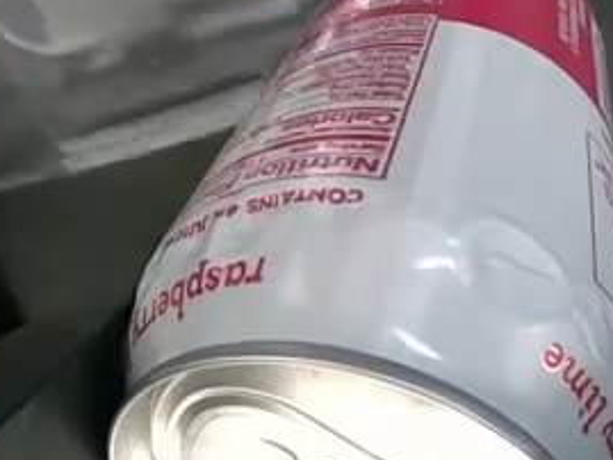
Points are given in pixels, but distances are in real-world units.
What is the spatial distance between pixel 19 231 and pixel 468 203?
1.038 ft

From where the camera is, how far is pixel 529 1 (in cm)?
10.7

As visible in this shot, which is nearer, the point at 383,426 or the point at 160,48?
the point at 383,426

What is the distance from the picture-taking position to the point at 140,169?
1.127ft

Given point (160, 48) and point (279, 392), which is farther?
point (160, 48)

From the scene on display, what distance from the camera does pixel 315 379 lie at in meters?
0.07

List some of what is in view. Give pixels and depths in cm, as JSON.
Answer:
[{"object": "pink can", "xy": [399, 251], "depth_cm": 7.1}]

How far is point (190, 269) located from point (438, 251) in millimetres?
26

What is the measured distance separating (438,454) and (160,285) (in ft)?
0.11

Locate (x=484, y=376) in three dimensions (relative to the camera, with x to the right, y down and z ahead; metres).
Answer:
(0.016, 0.013, 0.067)

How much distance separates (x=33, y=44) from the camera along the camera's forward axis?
12.08 inches

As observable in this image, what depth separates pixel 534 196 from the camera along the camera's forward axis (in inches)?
3.17

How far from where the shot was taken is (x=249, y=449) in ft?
0.26

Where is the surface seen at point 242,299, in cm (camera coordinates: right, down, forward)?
(-0.6, 0.7, 7.2)

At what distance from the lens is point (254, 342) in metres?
0.07

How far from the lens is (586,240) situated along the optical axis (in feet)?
0.27

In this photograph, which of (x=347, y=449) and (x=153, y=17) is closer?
(x=347, y=449)

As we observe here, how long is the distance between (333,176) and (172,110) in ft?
0.87
